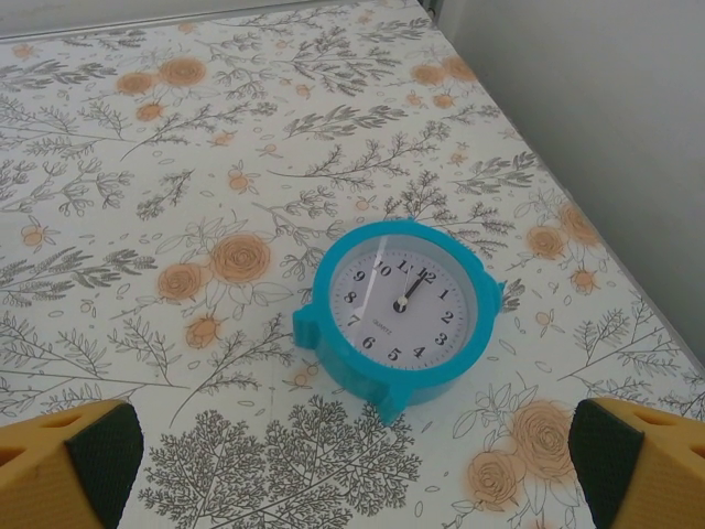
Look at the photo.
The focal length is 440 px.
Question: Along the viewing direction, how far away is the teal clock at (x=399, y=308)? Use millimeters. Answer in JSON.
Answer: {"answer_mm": 253}

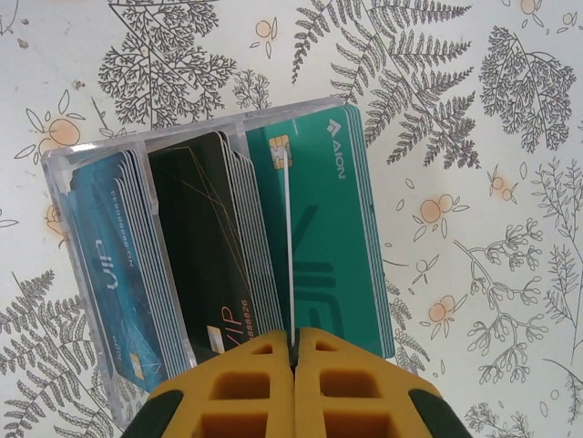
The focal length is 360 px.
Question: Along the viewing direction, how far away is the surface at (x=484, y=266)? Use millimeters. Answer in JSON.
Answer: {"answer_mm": 205}

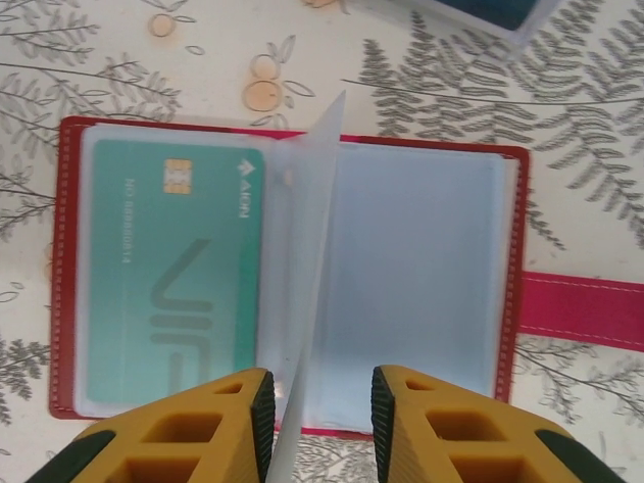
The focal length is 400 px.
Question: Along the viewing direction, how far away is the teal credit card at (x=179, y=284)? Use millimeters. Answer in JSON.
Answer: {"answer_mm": 130}

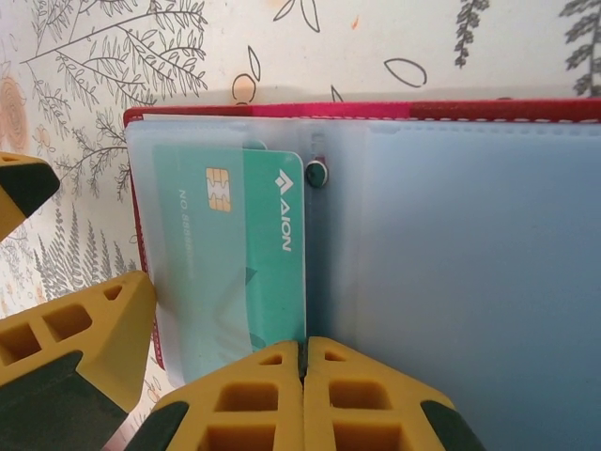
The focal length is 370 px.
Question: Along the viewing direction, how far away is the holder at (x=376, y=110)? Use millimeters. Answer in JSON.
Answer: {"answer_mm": 78}

